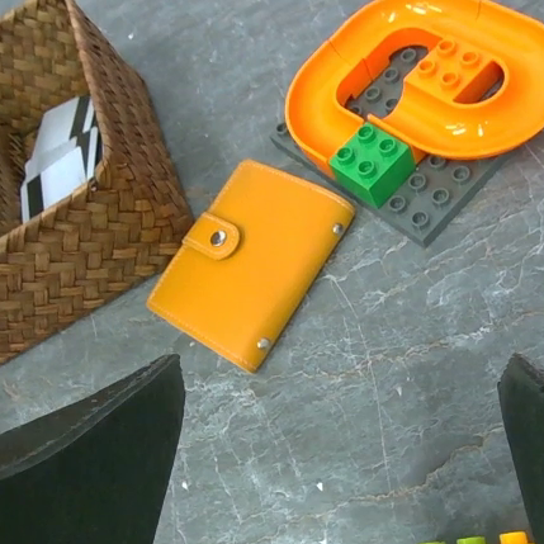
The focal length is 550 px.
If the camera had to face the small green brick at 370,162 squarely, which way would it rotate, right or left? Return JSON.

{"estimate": "right"}

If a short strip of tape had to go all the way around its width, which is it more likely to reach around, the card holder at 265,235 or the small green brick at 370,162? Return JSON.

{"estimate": "the small green brick"}

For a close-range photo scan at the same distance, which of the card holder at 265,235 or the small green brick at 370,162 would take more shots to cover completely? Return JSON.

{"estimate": "the card holder"}

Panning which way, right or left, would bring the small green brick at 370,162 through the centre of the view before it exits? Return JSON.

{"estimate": "right"}

